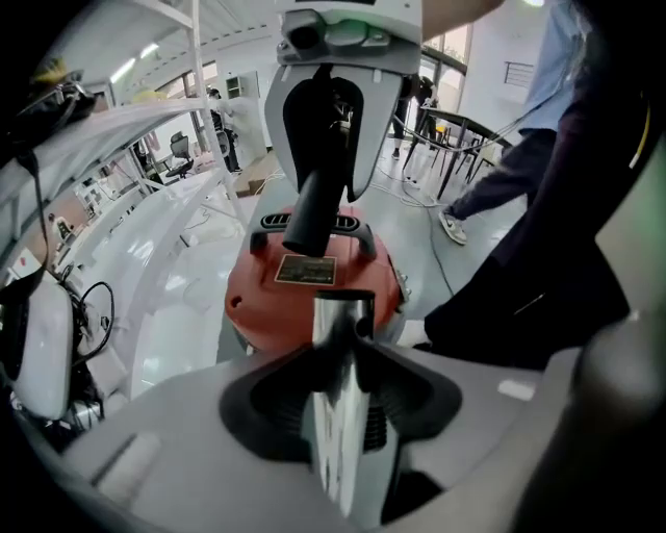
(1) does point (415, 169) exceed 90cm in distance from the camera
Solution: Yes
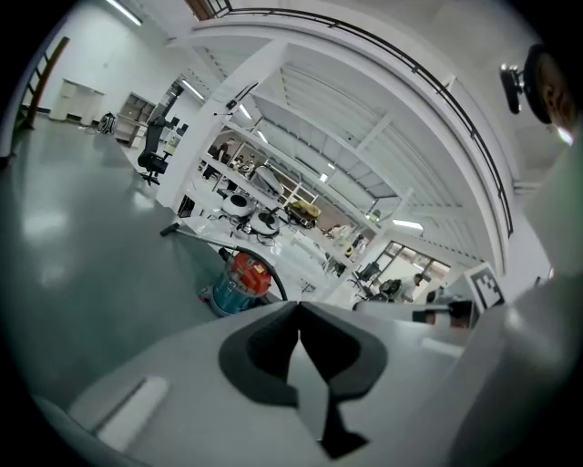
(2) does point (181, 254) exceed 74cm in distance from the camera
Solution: Yes
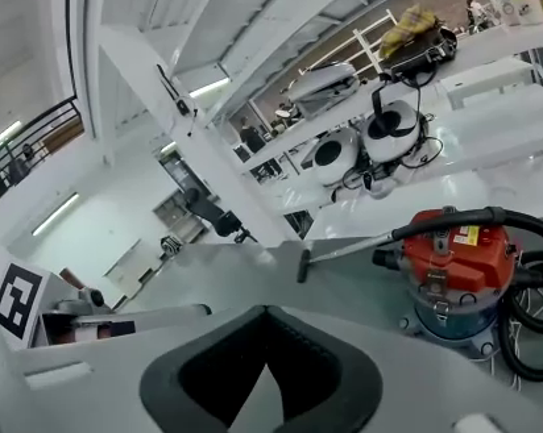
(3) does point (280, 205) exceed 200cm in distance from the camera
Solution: No
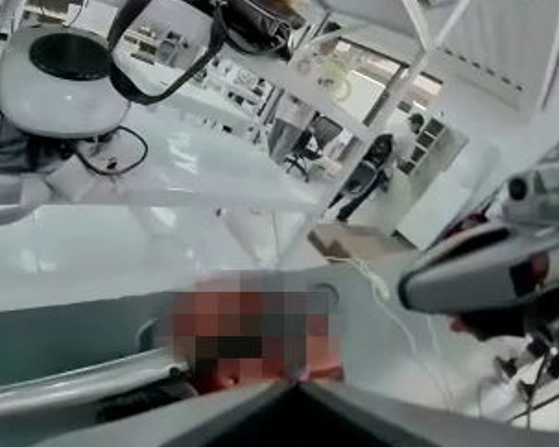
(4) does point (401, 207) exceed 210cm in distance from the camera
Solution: Yes
